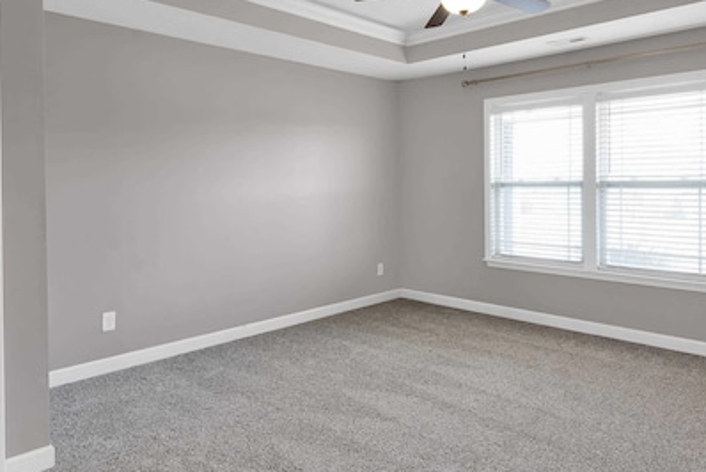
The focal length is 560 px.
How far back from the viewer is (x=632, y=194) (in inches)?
175

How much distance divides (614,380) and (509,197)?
2042 mm

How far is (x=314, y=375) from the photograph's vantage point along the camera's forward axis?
3868 millimetres

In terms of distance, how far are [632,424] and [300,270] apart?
2.99 meters

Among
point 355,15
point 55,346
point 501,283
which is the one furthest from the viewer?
point 501,283

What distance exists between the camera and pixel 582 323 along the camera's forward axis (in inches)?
189

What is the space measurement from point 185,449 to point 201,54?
9.44 feet

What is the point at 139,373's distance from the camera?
392 cm

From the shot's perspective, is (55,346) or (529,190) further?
(529,190)

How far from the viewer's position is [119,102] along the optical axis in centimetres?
386

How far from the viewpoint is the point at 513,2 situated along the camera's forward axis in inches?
121

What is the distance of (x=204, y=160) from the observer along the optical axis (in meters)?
4.39

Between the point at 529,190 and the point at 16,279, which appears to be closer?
the point at 16,279

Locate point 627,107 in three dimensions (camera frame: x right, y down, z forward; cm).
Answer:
(220, -104, 439)

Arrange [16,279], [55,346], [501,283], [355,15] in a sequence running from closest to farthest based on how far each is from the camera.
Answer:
[16,279] < [55,346] < [355,15] < [501,283]

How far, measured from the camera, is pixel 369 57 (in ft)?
15.8

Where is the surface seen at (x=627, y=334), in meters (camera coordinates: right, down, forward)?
(2.21, 0.78, 4.55)

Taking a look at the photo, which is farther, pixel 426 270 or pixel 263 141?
pixel 426 270

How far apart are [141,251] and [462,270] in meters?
3.06

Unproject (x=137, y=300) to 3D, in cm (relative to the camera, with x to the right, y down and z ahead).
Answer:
(-154, 45, 408)

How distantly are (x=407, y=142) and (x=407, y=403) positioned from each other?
3.28 m

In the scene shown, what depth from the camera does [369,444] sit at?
2.90 meters

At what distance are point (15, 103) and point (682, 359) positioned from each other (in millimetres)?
4441
